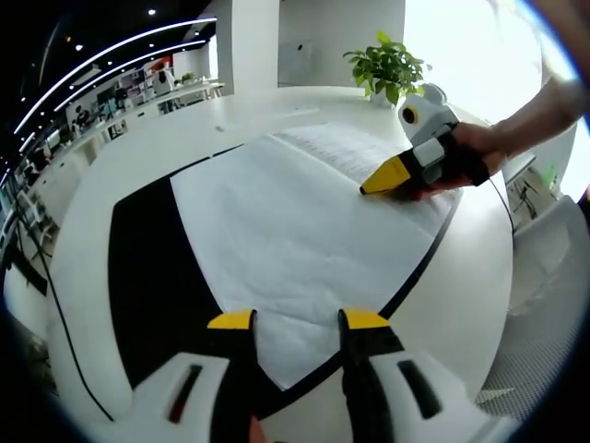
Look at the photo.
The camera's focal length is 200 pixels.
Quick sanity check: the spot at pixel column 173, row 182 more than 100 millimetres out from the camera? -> Yes.
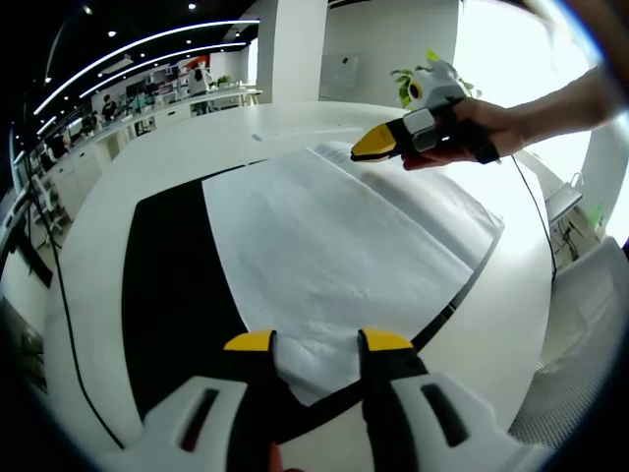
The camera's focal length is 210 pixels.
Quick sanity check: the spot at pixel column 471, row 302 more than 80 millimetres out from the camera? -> Yes.
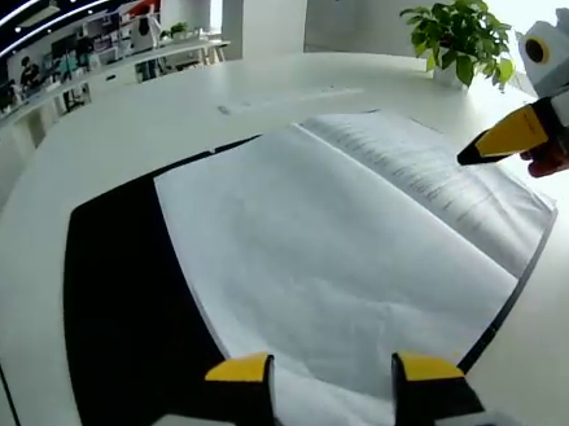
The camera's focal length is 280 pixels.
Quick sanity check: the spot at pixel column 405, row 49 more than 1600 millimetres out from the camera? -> Yes.
